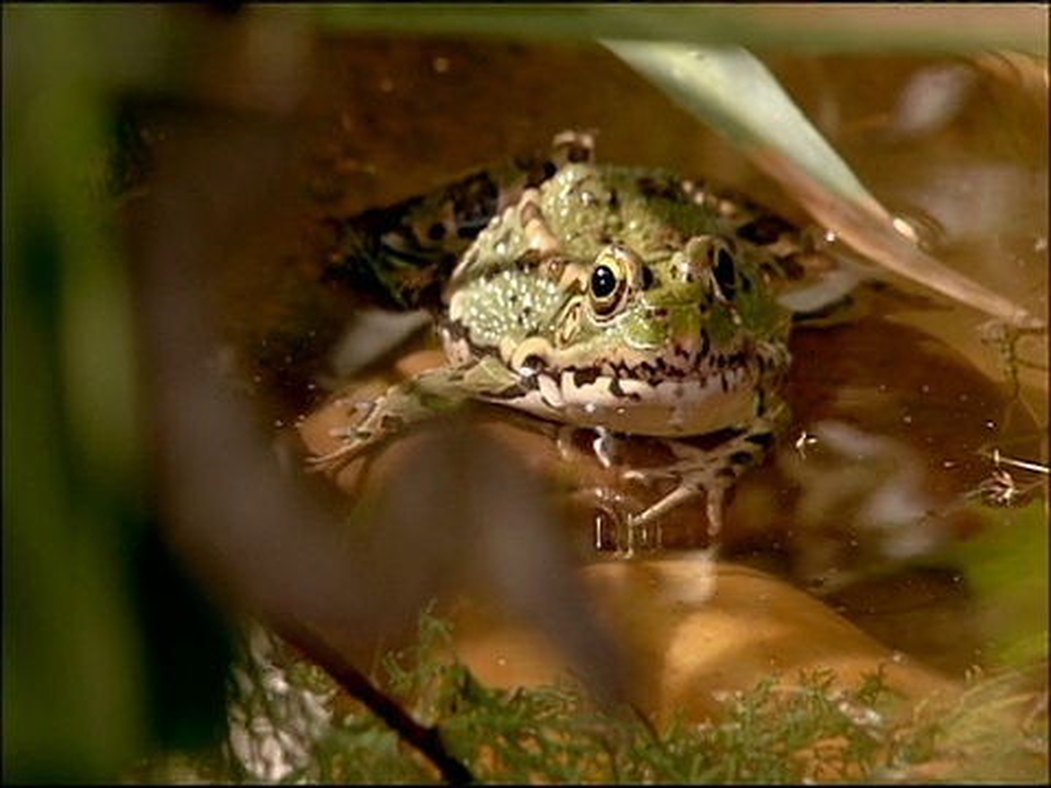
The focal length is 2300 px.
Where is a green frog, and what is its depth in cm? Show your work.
Pixel: (611, 322)
Edge pixels: (441, 322), (791, 322)
Span in pixels = 791 - 441 = 350 px
Actual span ≈ 3.9 cm
Distance from the camera = focal length · actual span / span in pixels = 2300 · 3.9 / 350 = 25.6 cm
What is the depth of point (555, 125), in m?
0.304
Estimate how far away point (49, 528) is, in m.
0.154
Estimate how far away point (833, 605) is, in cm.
22.1
